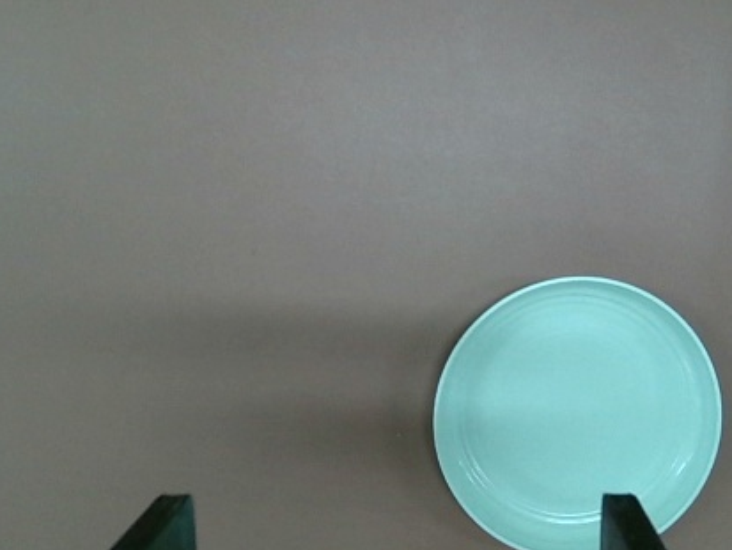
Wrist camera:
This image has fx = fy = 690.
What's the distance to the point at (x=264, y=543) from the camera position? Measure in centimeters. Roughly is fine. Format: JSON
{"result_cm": 51}

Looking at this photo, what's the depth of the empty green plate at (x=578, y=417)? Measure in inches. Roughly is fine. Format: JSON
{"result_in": 19}

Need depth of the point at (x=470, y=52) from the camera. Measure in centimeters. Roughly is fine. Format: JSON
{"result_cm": 47}

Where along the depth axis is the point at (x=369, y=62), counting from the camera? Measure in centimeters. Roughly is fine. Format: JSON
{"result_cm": 47}

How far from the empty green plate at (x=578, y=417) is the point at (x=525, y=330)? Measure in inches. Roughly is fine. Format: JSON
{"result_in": 3}

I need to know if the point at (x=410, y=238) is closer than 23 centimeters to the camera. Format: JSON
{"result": false}

